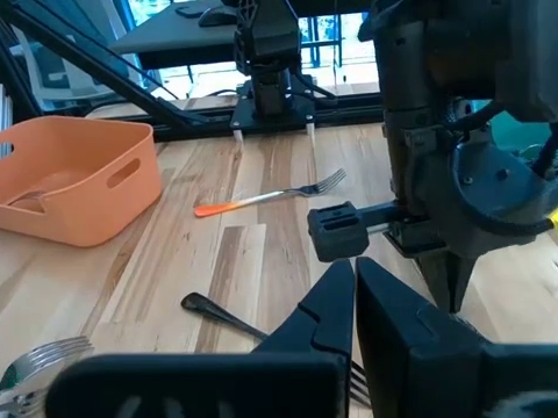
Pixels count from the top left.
- Along the viewing direction, how far away is pixel (x=78, y=50) (m)?
- Approximately 0.53 m
- Roughly how far is pixel (x=367, y=201) from pixel (x=209, y=297) in the actual scene (m)?
- Approximately 0.19 m
- Need the farther of pixel (x=90, y=265) and pixel (x=76, y=343) from the camera.
- Pixel (x=90, y=265)
- What is the direct line distance between pixel (x=485, y=31) and pixel (x=76, y=343) (m)?
- Approximately 0.34 m
- I wonder if pixel (x=209, y=297) is further away from the camera than pixel (x=530, y=211). Answer yes or no.
- Yes
- Pixel (x=485, y=31) nearer to the lens than pixel (x=367, y=201)? Answer yes or no.
- Yes
